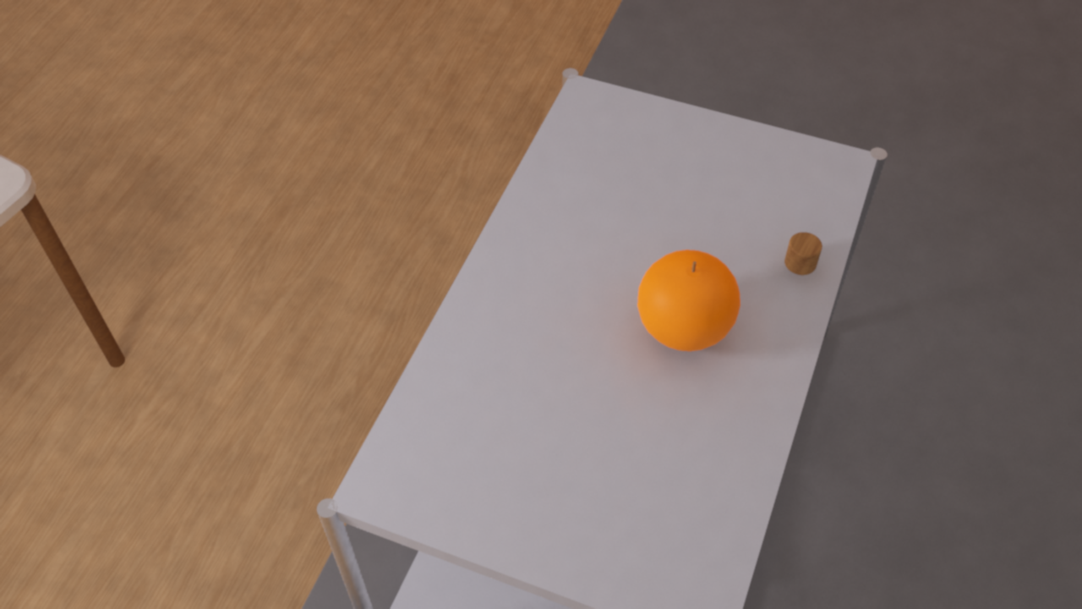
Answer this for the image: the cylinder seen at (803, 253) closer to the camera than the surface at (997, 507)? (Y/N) Y
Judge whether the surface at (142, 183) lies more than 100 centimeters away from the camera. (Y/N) Y
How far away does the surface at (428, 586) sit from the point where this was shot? 102.8 centimeters
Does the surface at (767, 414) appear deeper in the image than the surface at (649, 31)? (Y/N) N
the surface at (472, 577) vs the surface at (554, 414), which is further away the surface at (472, 577)
